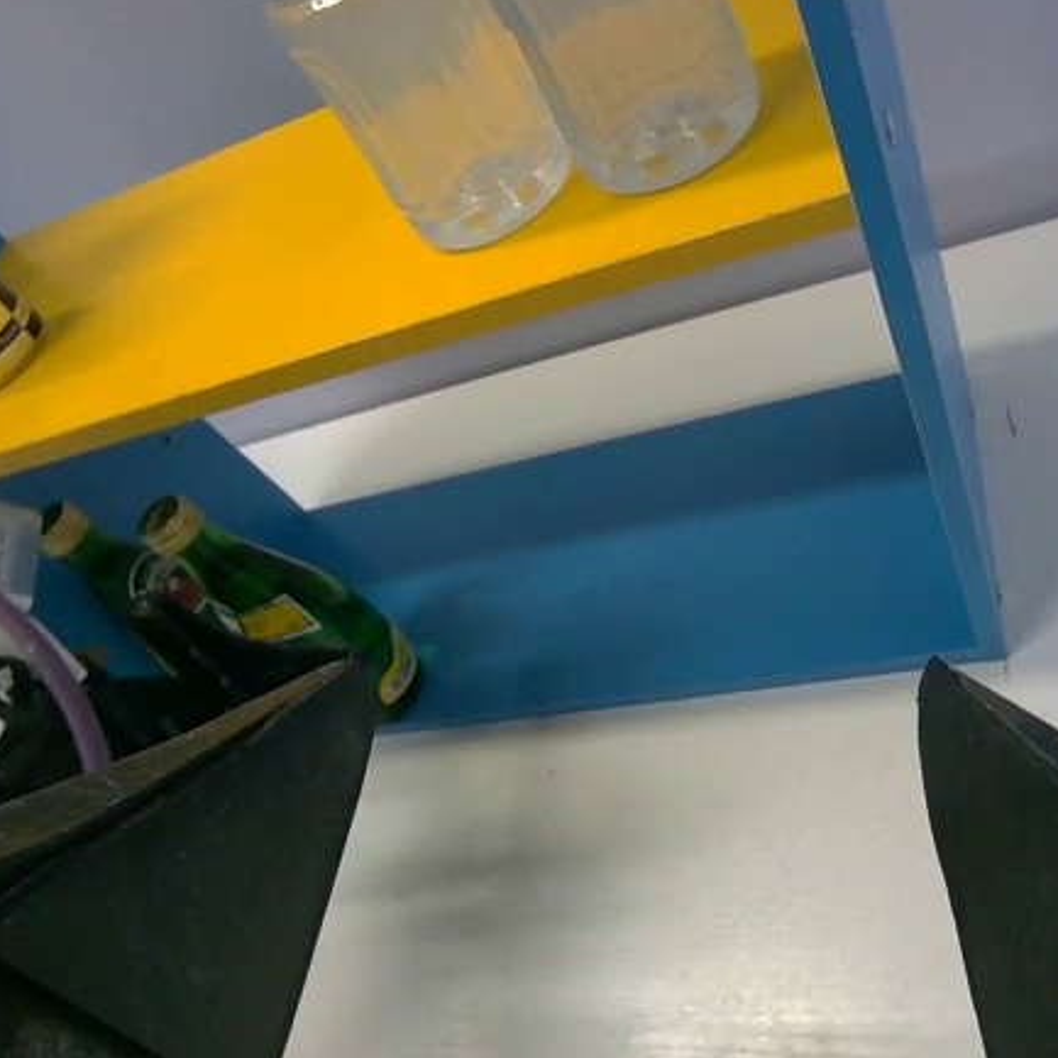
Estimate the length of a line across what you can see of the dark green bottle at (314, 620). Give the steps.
Real span ≈ 17.4 cm
Edges: (139, 528), (416, 674)
Apparent span = √((416 − 139)² + (674 − 528)²) = 313 px
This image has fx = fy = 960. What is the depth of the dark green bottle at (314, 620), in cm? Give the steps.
Depth = focal length × real span / apparent span = 960 × 17.4 / 313 = 53.4 cm
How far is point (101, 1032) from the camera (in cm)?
8.2
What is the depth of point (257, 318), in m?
0.364
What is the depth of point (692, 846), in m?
0.472
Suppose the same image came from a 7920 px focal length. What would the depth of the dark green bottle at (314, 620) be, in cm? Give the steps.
Depth = focal length × real span / apparent span = 7920 × 17.4 / 313 = 440.3 cm
